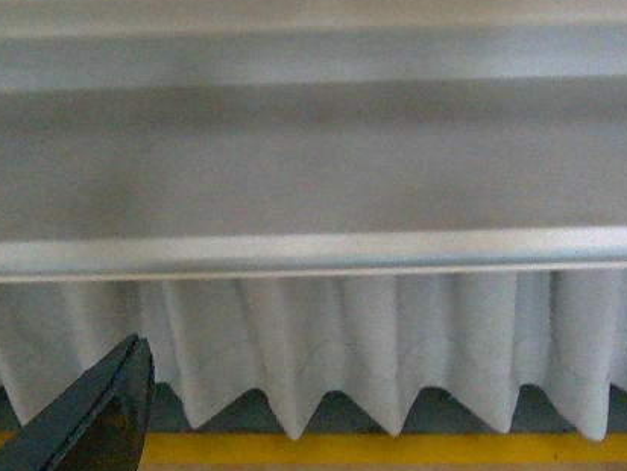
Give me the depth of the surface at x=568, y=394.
77.5 centimeters
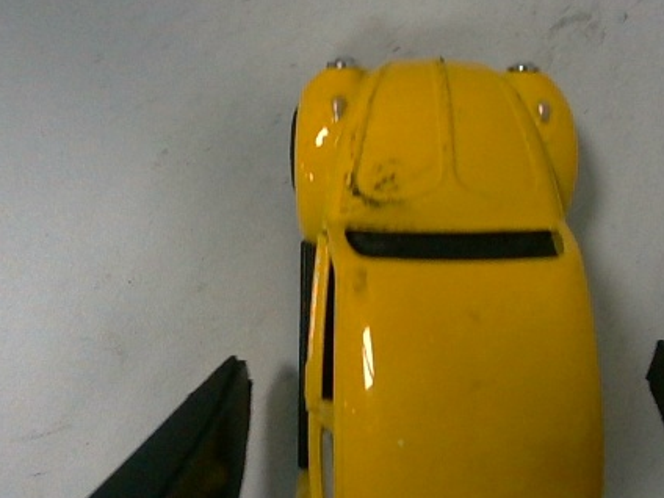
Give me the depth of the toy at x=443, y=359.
8.3 centimeters
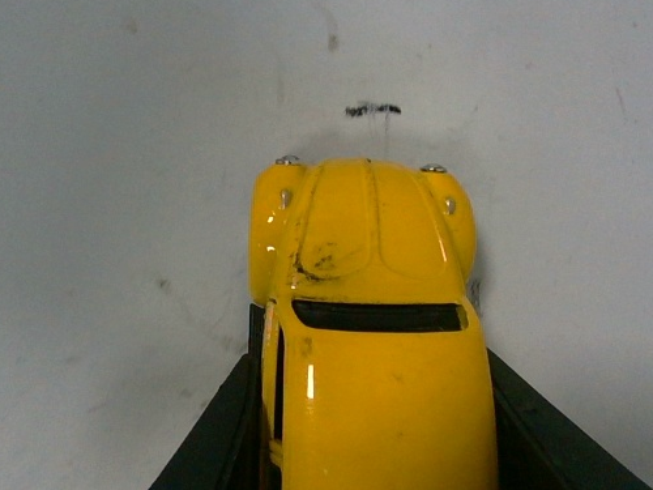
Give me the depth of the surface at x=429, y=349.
8.3 centimeters
